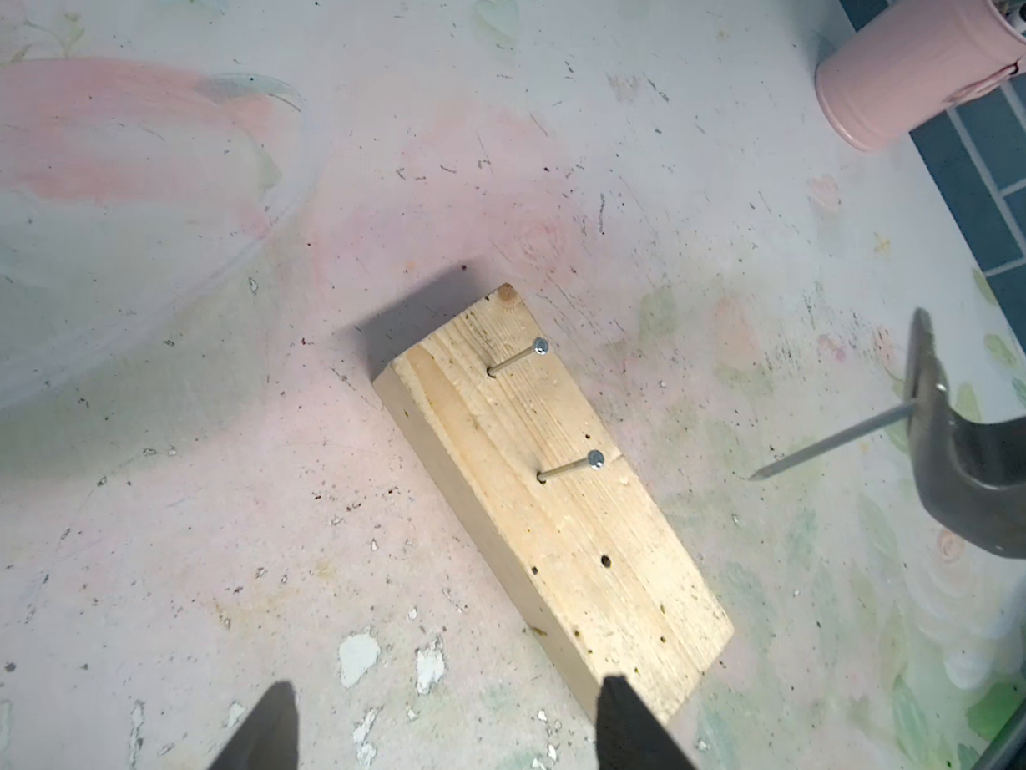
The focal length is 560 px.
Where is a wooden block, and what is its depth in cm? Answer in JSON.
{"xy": [578, 545], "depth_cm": 26.3}
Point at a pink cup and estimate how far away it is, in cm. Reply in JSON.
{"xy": [941, 48], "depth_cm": 40.7}
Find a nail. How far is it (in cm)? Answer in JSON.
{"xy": [595, 458], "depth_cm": 26.1}
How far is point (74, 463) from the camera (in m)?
0.24
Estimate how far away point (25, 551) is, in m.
0.22
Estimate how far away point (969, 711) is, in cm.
37.9
